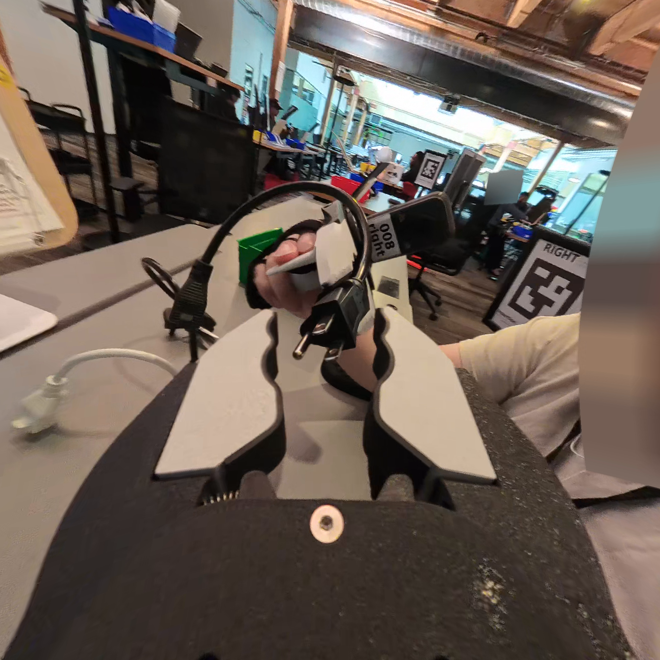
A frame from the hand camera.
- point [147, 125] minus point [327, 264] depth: 218.0 cm
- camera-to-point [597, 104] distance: 433.3 cm
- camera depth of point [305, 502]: 5.2 cm
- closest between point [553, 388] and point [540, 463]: Point [540, 463]
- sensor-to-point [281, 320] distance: 59.8 cm
